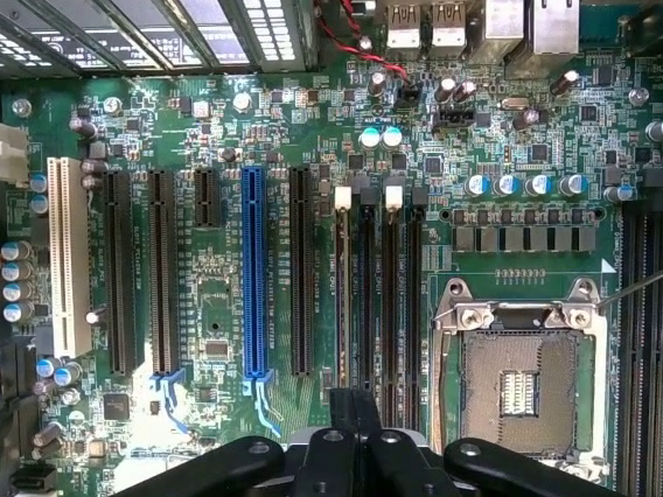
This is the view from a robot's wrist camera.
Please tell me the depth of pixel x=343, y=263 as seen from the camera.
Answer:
20.1 centimeters
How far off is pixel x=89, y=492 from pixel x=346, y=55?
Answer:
23.3 centimeters
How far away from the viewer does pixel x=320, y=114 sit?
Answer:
20.2 centimeters
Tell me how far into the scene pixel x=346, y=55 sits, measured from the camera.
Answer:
20.1 centimeters
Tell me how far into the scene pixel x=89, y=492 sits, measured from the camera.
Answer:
20.7 centimeters
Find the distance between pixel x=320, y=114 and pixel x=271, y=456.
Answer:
14.7 centimeters
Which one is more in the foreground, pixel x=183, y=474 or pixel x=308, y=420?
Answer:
pixel x=183, y=474
